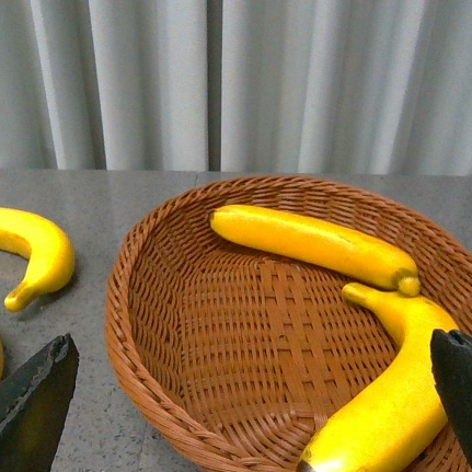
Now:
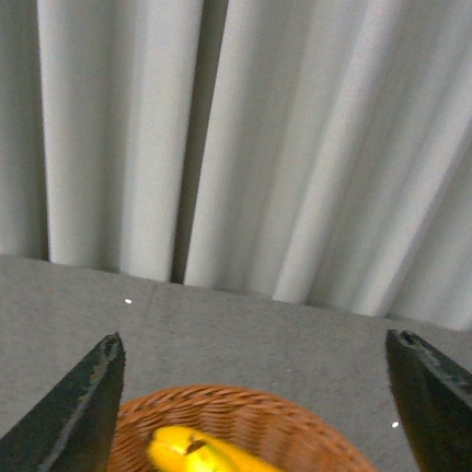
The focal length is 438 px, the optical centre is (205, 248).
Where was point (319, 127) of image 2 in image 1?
[312, 5]
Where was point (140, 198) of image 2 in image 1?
[176, 96]
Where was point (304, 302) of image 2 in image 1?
[326, 171]
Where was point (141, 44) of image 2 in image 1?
out of view
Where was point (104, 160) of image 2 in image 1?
[142, 71]
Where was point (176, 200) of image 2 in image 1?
[206, 91]
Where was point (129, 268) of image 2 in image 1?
[173, 166]
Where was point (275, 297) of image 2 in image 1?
[299, 171]
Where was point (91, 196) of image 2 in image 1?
[135, 104]
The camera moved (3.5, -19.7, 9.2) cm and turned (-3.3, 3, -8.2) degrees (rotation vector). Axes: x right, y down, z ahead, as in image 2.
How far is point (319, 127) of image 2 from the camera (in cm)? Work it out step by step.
In image 1: (312, 5)
Lens distortion: small
Without the rotation = (312, 5) rotated by (3.3, -3, 8.2) degrees = (327, -9)
Disparity in y = -9 - 127 = -136 px
Pixels from centre = -9 - 248 = -257 px
Depth = (focal length * move down - pixels from centre * move ahead) / disparity = (438 * (-19.7) - (-257) * 9.2) / (-136) = (-8628.6 - (-2364.4)) / (-136) = -6264.2 / (-136) = 46.1 cm
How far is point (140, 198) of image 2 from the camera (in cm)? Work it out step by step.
In image 1: (176, 96)
Lens distortion: small
Without the rotation = (176, 96) rotated by (3.3, -3, 8.2) degrees = (176, 62)
Disparity in y = 62 - 198 = -136 px
Pixels from centre = 62 - 248 = -186 px
Depth = (focal length * move down - pixels from centre * move ahead) / disparity = (438 * (-19.7) - (-186) * 9.2) / (-136) = (-8628.6 - (-1711.2)) / (-136) = -6917.4 / (-136) = 50.9 cm
